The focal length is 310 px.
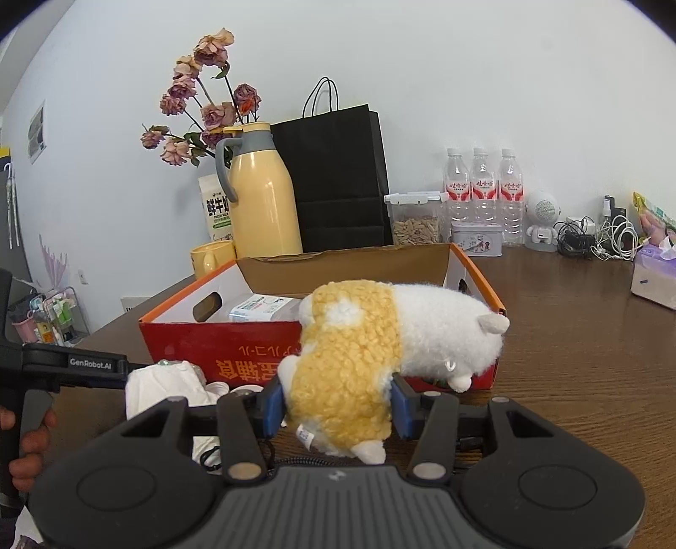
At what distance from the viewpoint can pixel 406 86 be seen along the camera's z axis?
59.5cm

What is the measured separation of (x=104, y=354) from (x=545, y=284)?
0.556m

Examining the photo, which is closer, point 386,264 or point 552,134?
point 386,264

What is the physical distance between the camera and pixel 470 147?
2.005ft

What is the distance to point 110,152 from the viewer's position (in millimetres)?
929

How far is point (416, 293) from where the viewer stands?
0.499ft

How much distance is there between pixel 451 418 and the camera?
7.7cm

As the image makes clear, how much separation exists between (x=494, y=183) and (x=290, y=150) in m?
0.461

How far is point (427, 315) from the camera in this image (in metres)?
0.145

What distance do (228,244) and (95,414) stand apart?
436 millimetres

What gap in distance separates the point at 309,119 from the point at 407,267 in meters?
0.433

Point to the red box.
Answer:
[254, 342]

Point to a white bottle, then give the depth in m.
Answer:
(262, 307), 0.339 m

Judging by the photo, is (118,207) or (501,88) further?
(118,207)

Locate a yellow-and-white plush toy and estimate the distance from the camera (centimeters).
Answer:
(380, 359), 12.7 centimeters

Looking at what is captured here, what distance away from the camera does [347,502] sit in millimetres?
48

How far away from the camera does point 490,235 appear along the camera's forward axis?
56.2 centimetres

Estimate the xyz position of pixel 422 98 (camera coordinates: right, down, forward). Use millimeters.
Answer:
(195, -481, 596)

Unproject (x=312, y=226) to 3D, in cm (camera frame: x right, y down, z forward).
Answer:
(-6.0, -17.8, 69.6)

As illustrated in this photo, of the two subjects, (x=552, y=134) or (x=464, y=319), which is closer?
(x=464, y=319)
